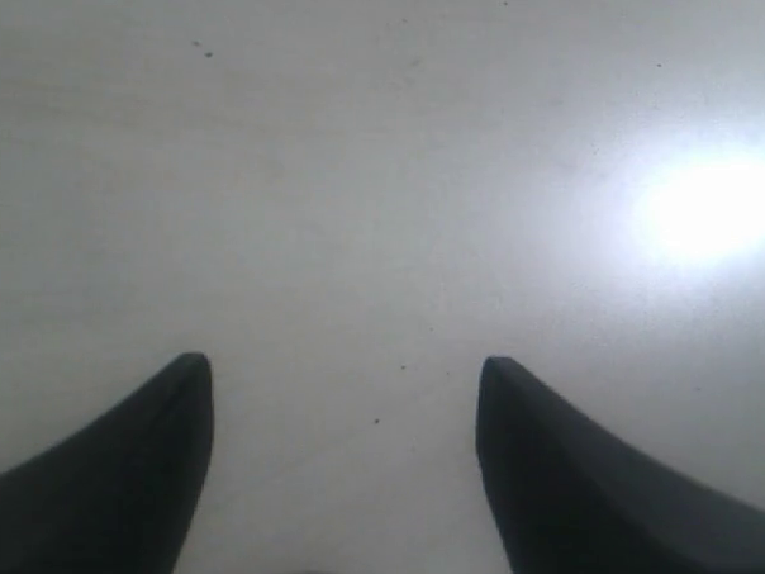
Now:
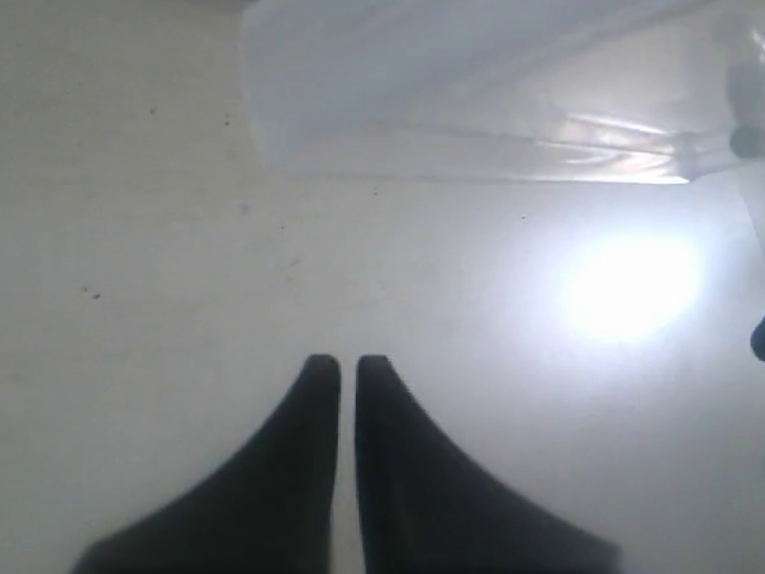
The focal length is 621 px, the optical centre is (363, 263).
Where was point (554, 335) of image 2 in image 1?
[676, 202]
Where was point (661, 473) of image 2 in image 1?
out of view
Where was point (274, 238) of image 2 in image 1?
[395, 33]
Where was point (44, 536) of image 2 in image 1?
[155, 296]
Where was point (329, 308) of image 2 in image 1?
[448, 123]
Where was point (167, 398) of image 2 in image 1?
[279, 182]
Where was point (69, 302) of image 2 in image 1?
[180, 56]
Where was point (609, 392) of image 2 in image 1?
[725, 273]
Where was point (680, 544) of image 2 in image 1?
out of view
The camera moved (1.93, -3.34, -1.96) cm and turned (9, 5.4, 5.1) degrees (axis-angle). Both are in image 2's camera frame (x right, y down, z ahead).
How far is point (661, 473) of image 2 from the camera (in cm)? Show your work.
Match in image 1: out of view, so can't triangulate
Depth ≈ 39.6 cm
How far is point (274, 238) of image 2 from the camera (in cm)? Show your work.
Match in image 1: (395, 33)
Lens distortion: small
Corrected for the turn = (395, 33) rotated by (-9, -5.4, -5.1) degrees = (321, 139)
Parallax in y = 139 − 238 = -99 px
Pixels from centre = 139 − 263 = -124 px
Depth = (focal length × move down − pixels from centre × move ahead) / parallax = (621 × (-3.34) − (-124) × (-1.96)) / (-99) = (-2074.14 − 243.04) / (-99) = -2317.18 / (-99) = 23.4 cm
